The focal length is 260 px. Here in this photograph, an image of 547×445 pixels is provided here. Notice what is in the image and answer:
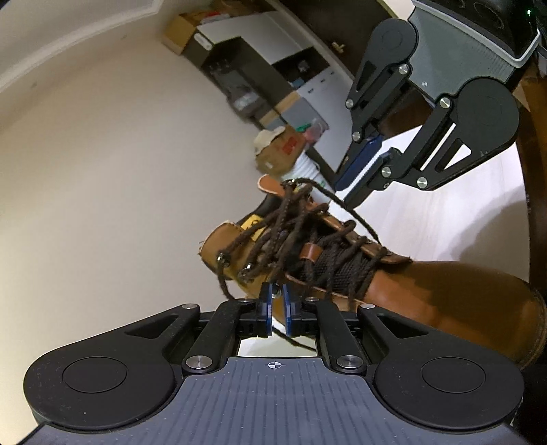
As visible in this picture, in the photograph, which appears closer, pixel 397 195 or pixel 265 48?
pixel 397 195

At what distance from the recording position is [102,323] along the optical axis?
1330mm

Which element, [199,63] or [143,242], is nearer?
[143,242]

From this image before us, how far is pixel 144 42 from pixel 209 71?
2.412 ft

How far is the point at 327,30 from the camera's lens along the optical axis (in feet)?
8.441

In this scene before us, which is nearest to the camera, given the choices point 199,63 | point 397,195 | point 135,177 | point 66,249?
point 397,195

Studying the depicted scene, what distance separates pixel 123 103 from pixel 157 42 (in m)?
0.818

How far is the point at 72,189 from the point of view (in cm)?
133.0

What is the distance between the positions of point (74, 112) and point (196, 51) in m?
1.225

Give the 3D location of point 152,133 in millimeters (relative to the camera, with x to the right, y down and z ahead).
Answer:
(-912, -692, 1710)

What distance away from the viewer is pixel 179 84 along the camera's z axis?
189.5 centimetres

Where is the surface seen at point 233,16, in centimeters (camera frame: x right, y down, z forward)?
(-40.9, -217.5, 201.2)

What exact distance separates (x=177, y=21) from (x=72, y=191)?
174.8 centimetres

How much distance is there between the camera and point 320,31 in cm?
262.1

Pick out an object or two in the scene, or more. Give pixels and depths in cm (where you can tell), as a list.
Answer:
- tan leather boot (427,284)
- dark brown lace (293,236)
- pale tabletop (454,205): 28.2 cm

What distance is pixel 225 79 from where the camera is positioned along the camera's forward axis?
217.1 cm

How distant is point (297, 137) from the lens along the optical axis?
216.5cm

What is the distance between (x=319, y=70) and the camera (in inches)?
112.96
